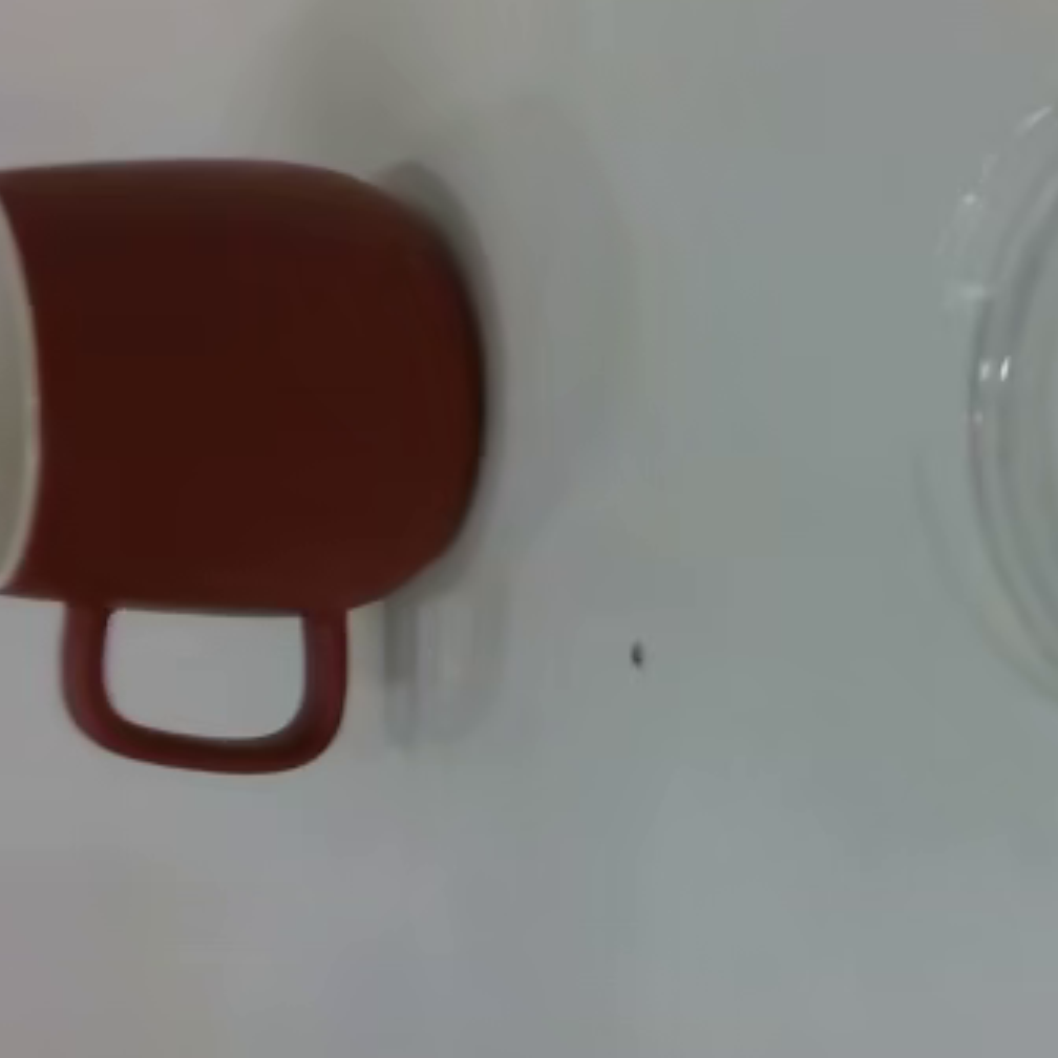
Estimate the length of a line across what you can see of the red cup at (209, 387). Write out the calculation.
Physical span ~ 12.3 cm
Edge pixels: (209, 162), (209, 769)
Span in pixels = 769 - 162 = 607 px
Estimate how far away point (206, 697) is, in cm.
52.8
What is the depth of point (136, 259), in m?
0.347
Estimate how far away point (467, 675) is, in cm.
40.3
